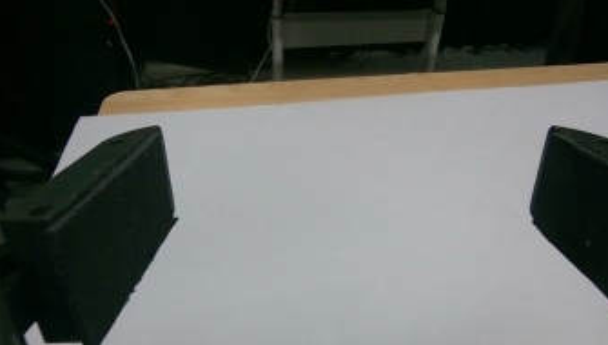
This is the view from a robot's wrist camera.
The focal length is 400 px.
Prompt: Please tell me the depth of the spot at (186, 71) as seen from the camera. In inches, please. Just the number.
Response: 82.6

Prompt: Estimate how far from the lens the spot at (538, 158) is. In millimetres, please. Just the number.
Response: 369

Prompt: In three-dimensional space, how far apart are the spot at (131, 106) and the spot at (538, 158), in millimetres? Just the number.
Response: 454

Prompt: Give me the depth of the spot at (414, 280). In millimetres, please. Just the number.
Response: 253

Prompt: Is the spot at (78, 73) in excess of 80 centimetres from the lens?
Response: yes

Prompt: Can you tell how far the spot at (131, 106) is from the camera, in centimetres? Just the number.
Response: 48.2

